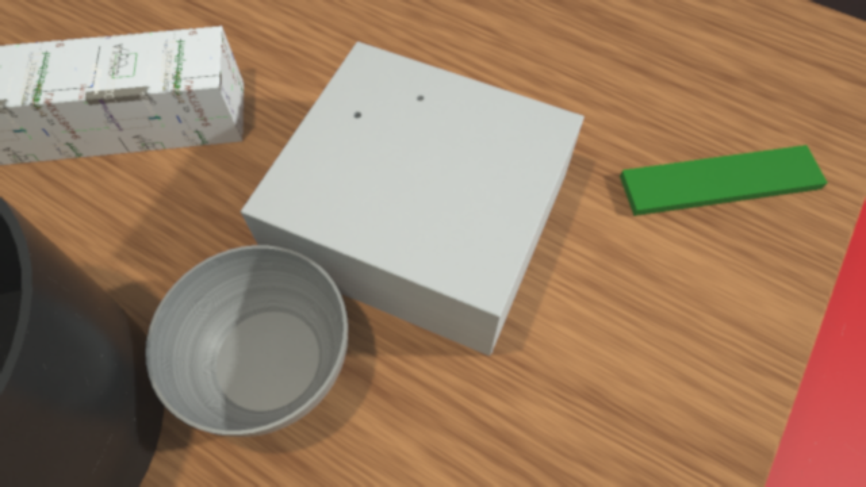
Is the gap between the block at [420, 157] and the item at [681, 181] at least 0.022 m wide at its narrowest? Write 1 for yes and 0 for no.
1
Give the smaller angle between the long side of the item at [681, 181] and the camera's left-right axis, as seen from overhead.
9 degrees
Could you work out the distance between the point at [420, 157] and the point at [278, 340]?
0.131 m
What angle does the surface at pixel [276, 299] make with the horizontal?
50 degrees
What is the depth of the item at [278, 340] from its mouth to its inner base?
0.043 m
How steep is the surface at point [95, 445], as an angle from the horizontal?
89 degrees
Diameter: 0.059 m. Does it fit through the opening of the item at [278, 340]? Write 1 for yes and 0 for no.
1
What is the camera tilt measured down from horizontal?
62 degrees
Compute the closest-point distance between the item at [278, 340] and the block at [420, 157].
0.005 m
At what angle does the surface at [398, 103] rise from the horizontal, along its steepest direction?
0 degrees
